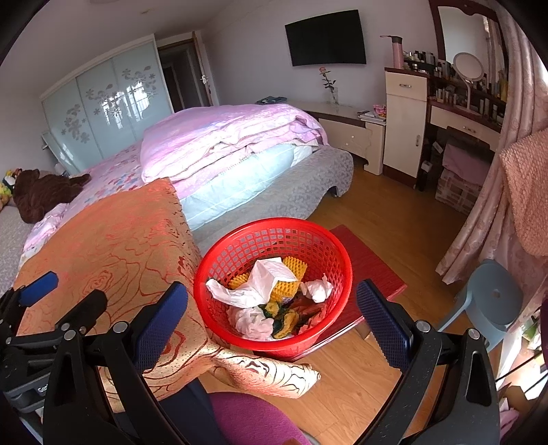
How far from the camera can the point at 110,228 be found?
325 millimetres

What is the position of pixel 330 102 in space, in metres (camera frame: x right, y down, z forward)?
(0.585, -1.224, 1.796)

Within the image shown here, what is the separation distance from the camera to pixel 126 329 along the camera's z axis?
61mm

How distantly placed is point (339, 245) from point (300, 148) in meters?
0.867

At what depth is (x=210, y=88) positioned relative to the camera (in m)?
3.308

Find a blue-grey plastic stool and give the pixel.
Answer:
(493, 298)

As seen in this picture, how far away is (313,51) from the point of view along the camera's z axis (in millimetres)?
1499

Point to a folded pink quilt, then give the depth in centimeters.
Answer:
[222,137], 79.2 centimeters

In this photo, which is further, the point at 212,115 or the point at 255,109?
the point at 212,115

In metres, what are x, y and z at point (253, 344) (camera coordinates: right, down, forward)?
(-0.019, 0.123, 0.194)

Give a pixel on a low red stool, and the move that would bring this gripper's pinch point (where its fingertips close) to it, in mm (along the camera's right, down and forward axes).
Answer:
(373, 264), offset (238, 54, 322)

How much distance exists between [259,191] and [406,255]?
2.485 ft

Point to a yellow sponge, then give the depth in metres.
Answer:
(294,267), 0.349 metres

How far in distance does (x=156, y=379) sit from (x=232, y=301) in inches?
5.66

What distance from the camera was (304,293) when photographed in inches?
12.56

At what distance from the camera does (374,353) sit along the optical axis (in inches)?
22.80

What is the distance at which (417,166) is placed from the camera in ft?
3.630

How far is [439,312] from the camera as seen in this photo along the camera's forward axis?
590 mm

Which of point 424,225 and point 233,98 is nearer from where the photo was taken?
point 424,225

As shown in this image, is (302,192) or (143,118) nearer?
(302,192)

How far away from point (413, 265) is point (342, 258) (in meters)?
0.784

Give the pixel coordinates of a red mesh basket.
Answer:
[219,264]
